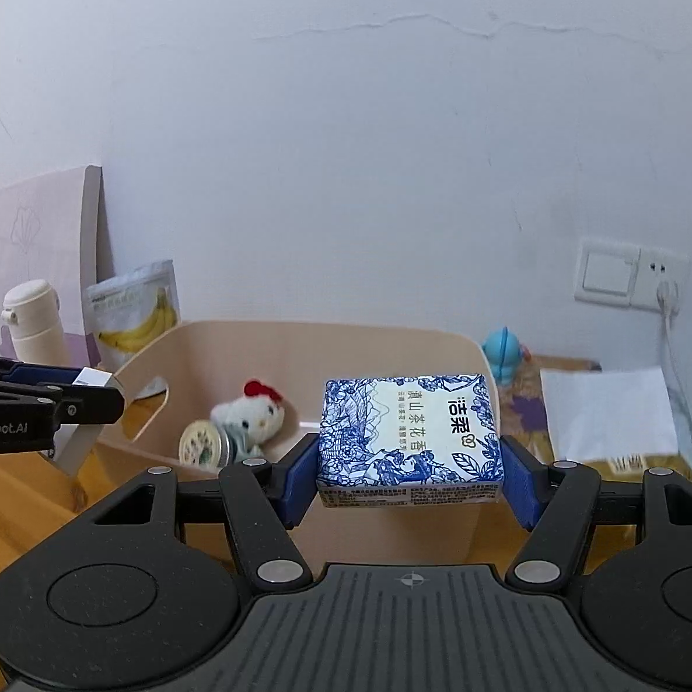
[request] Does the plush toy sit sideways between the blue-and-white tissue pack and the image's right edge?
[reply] No.
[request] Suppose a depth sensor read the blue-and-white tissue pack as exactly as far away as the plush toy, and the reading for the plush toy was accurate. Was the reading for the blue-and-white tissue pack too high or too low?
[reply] Too high.
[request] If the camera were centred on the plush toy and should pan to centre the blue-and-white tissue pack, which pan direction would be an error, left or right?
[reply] Left.
